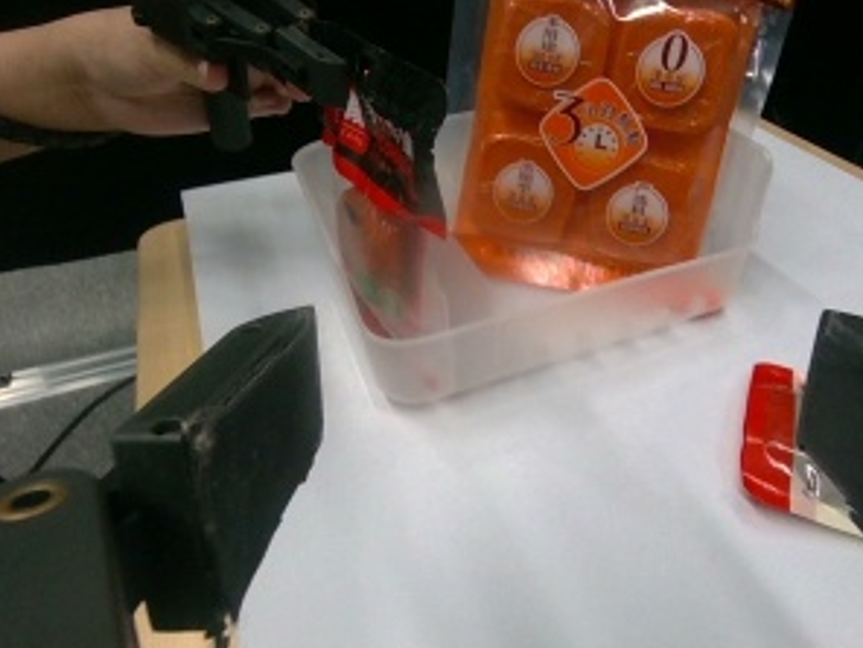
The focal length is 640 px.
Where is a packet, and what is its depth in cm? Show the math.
Position in the image: (613, 62)
Edge pixels: (473, 128), (753, 128)
Apparent size = 753 - 473 = 280 px
Physical size: about 15.9 cm
Distance = focal length * physical size / apparent size = 640 * 15.9 / 280 = 36.3 cm
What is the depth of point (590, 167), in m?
0.365
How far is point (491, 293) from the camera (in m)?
0.393
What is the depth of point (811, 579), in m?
0.246
